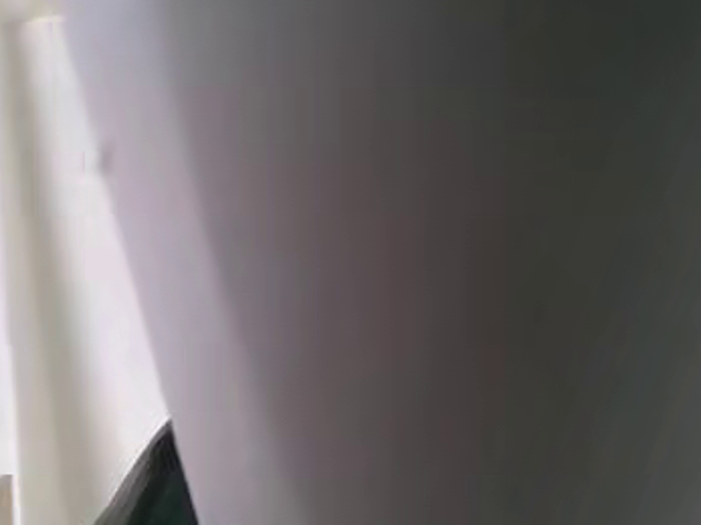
Q: From this vantage point, how far off is pixel (473, 120)?
A: 47 mm
Q: What is the depth value of pixel (247, 73)?
A: 50 mm
Q: What is the distance between the camera and pixel (283, 289)?
A: 55 mm
Q: If you measured straight from pixel (283, 289) to pixel (269, 204) with a ruler, what would you get?
A: 6 mm
